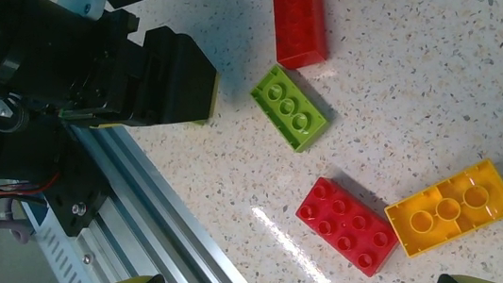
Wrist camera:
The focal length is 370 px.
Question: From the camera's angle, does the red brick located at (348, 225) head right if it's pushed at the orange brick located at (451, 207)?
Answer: Yes

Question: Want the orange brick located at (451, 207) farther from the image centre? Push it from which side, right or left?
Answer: Left

